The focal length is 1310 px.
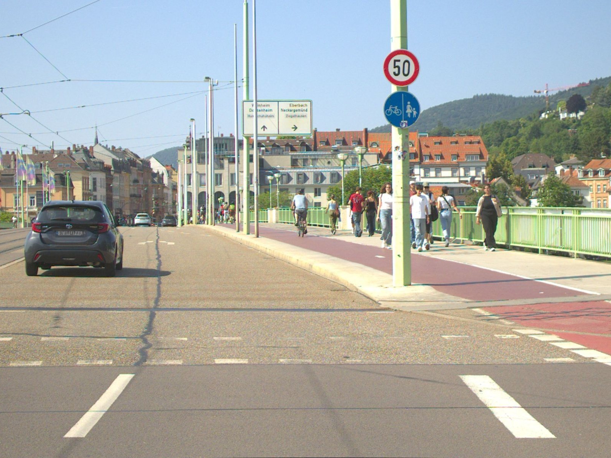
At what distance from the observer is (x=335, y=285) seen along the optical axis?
72.5 ft

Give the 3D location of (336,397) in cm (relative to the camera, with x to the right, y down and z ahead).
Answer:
(24, 127, 989)

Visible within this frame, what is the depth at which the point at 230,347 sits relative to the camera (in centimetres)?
1306

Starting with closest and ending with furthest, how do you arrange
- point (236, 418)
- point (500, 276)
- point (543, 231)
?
1. point (236, 418)
2. point (500, 276)
3. point (543, 231)

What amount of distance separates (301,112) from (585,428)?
48328mm

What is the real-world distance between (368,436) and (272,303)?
32.7 ft

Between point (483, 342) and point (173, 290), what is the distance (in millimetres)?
7895

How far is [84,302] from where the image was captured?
18.0 metres

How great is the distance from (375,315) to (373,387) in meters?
6.20

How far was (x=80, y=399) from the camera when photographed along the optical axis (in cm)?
983

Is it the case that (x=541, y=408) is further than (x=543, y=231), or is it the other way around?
(x=543, y=231)

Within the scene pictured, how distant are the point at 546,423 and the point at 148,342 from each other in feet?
18.2

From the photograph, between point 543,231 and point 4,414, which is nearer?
point 4,414

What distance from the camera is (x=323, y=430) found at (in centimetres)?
854

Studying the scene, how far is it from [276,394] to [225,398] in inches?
17.2

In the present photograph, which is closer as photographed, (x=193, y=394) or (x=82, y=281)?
(x=193, y=394)

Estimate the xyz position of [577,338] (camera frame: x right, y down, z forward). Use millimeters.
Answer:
(2943, 1181, 14136)

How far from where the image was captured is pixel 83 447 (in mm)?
7958

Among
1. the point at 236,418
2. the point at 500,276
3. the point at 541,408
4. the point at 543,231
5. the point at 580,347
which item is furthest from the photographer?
the point at 543,231

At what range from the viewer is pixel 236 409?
9.40 meters

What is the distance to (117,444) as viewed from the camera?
26.3ft

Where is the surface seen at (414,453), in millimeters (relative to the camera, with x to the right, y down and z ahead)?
(651, 1334, 7836)

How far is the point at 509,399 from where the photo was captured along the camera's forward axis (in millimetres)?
9986
